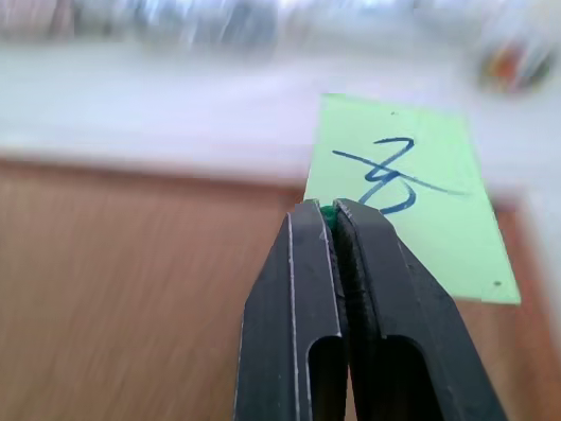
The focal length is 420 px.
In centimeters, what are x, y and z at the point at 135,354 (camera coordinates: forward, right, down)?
(16.1, -5.6, 5.5)

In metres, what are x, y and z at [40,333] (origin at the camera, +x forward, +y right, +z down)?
(0.168, -0.097, 0.050)

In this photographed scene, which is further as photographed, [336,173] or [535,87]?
[535,87]

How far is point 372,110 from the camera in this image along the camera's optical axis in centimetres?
16.1

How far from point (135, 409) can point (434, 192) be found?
0.404 feet

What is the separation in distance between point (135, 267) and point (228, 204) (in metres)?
0.06

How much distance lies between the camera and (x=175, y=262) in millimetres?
198

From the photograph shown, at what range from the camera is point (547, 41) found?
0.32m

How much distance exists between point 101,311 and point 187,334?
0.04 m

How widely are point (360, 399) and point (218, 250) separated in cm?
14.5

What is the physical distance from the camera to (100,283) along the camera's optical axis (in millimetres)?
188

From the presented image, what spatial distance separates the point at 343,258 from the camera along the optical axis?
0.251 ft

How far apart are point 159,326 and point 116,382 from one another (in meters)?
0.03

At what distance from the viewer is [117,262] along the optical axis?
0.651 feet

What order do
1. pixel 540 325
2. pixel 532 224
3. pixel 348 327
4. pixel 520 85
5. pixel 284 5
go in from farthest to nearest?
pixel 284 5, pixel 520 85, pixel 532 224, pixel 540 325, pixel 348 327

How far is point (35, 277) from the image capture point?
0.628 ft

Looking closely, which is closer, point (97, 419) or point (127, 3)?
point (97, 419)

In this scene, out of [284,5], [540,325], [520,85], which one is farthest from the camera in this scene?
[284,5]

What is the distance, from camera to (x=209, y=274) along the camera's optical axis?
19.1 centimetres

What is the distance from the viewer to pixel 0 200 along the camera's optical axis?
0.23 metres

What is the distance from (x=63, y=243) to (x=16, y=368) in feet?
0.22

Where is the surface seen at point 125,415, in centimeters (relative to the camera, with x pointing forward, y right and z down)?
(14.3, -5.3, 7.0)

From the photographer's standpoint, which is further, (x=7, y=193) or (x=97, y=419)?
(x=7, y=193)
